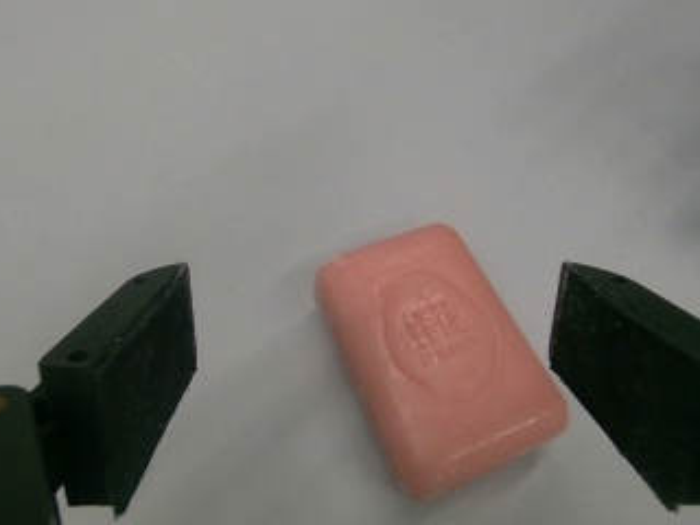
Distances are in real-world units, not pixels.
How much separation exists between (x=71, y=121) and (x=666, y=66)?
0.299 metres

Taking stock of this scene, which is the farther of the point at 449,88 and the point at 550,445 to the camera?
the point at 449,88

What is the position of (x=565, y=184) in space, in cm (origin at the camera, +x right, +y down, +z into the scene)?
(9.3, -3.4, 21.0)

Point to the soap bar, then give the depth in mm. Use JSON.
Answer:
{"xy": [440, 357], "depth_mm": 138}

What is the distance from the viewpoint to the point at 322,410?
156 millimetres

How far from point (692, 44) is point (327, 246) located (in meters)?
0.235

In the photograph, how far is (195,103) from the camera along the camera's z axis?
22.4 centimetres

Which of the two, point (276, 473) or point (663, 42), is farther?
point (663, 42)

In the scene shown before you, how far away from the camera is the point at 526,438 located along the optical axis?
0.131 m

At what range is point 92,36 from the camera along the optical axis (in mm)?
247

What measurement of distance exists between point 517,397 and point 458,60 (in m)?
0.183

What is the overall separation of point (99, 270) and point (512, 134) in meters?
0.188

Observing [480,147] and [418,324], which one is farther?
[480,147]

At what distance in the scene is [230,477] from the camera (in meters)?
0.144

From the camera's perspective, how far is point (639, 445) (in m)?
0.077

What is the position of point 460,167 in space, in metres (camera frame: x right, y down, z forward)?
(0.048, -0.042, 0.212)

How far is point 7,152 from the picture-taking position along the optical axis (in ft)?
0.670

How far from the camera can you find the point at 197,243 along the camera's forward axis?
0.186 meters
